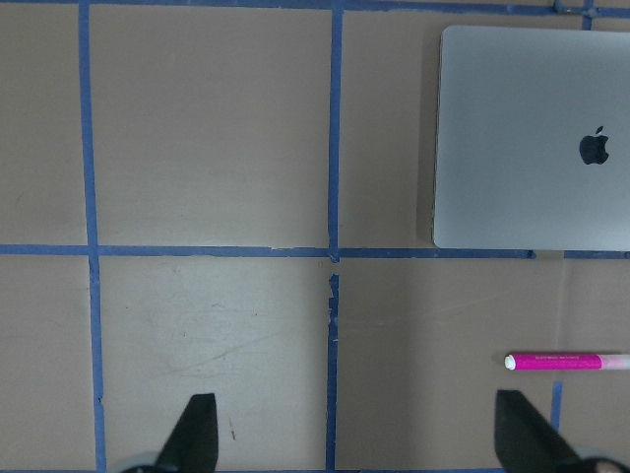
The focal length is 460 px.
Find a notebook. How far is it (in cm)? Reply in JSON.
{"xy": [532, 137], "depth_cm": 44.6}
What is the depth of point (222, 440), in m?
0.472
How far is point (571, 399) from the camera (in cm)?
48.5
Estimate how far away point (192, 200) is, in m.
0.446
